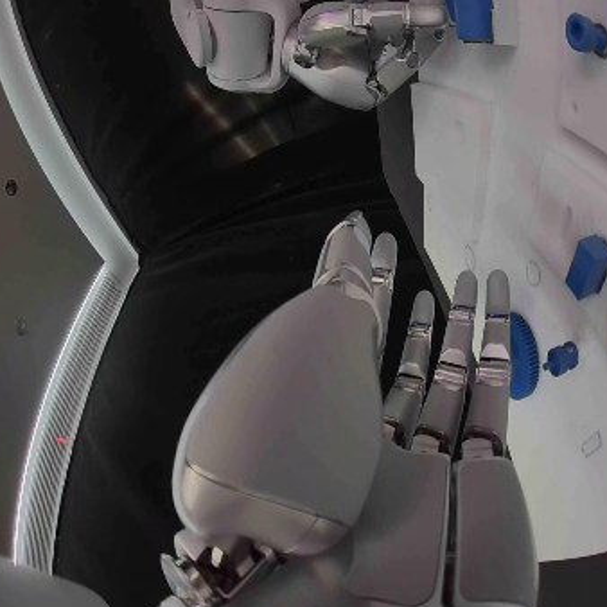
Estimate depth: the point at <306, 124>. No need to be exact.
Its depth is about 0.93 m.
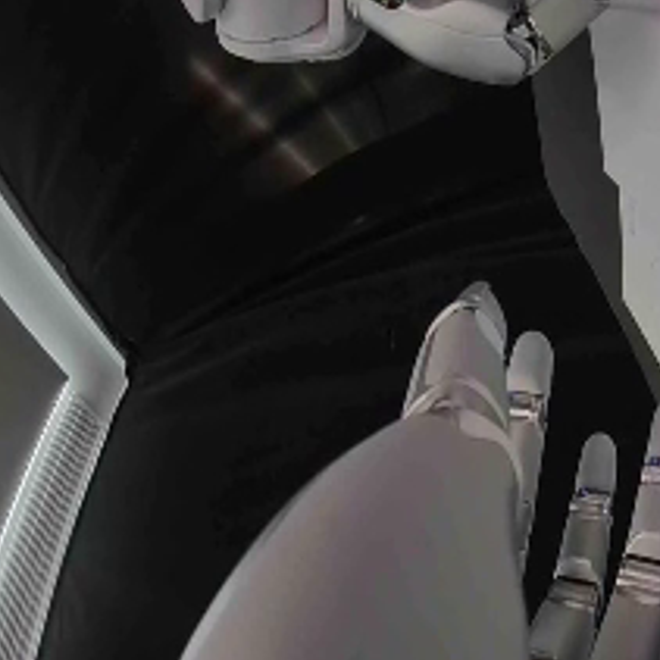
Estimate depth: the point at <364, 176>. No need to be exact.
Its depth is about 1.13 m.
